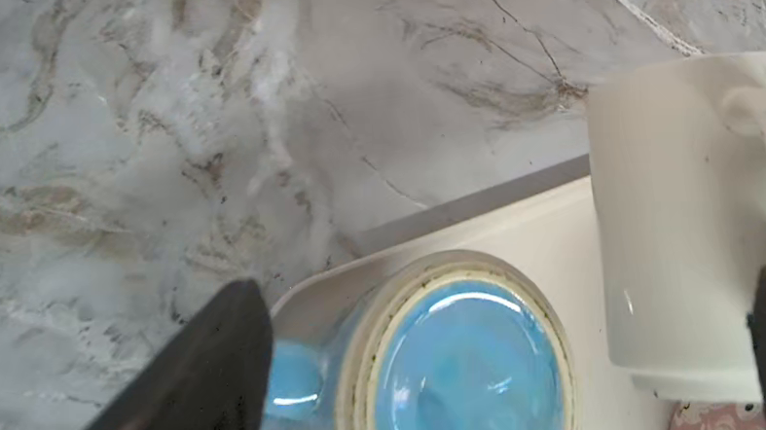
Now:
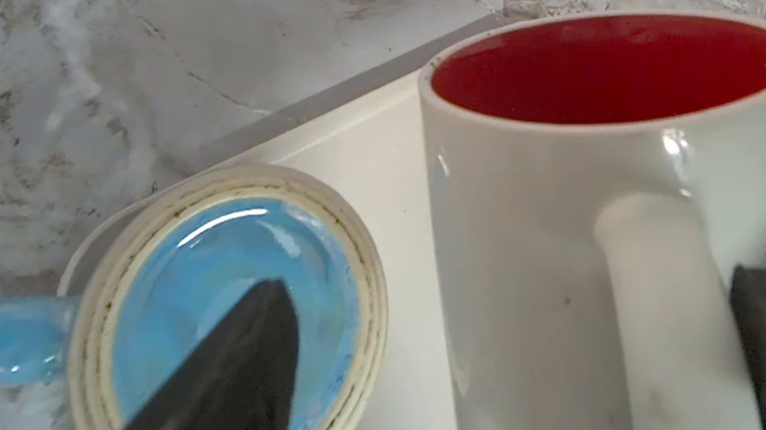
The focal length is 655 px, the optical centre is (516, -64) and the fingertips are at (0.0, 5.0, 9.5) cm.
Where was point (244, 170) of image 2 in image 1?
[463, 254]
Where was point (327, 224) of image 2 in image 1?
[538, 317]
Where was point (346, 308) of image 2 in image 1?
[552, 404]
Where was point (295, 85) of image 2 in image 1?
[449, 184]
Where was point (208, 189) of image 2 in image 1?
[448, 265]
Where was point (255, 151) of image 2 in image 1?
[423, 240]
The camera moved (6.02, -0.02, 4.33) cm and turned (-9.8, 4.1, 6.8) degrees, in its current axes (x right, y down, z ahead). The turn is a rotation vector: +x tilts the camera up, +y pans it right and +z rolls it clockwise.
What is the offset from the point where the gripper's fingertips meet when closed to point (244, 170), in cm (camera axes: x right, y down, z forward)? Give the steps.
Match in image 1: (463, 254)
Lens distortion: small
Without the rotation = (463, 254) rotated by (9.8, -4.1, -6.8) degrees = (450, 133)
Shift in x = 450 - 244 = 206 px
Pixels from centre = 450 - 516 = -66 px
Depth = (focal length · move right - pixels from centre · move ahead) / shift = (655 · 6.02 - (-66) · 4.33) / 206 = (3943.1 - (-285.78)) / 206 = 4228.88 / 206 = 20.5 cm
Right of the camera ≈ -8.5 cm
Down from the camera ≈ 6.8 cm
Offset = (right, down, depth) - fingertips = (-8.5, 6.8, 20.5) - (0.0, 5.0, 9.5) = (-8.5, 1.8, 11.0) cm
Would closing now pinch that exact spot? no
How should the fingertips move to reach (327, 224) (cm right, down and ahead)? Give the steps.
Match in image 1: (538, 317)
Lens distortion: small
Without the rotation = (538, 317) rotated by (9.8, -4.1, -6.8) degrees = (526, 177)
Shift in x = 526 - 327 = 199 px
Pixels from centre = 526 - 516 = 10 px
Depth = (focal length · move right - pixels from centre · move ahead) / shift = (655 · 6.02 - 10 · 4.33) / 199 = (3943.1 - 43.3) / 199 = 3899.8 / 199 = 19.6 cm
Right of the camera ≈ -5.6 cm
Down from the camera ≈ 8.0 cm
Offset = (right, down, depth) - fingertips = (-5.6, 8.0, 19.6) - (0.0, 5.0, 9.5) = (-5.6, 3.0, 10.1) cm
Would closing now pinch that exact spot? no
